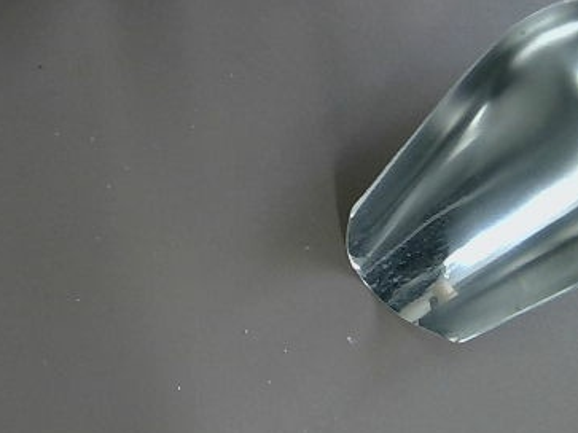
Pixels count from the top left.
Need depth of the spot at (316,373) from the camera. Maybe 12.2 in.
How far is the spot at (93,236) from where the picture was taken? It's 11.8 in away.
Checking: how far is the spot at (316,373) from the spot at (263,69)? The distance is about 5.1 in.
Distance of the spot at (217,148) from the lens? 11.8 in, roughly.
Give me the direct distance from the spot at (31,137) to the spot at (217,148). About 3.0 in.
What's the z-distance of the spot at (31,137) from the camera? I'd estimate 11.6 in.
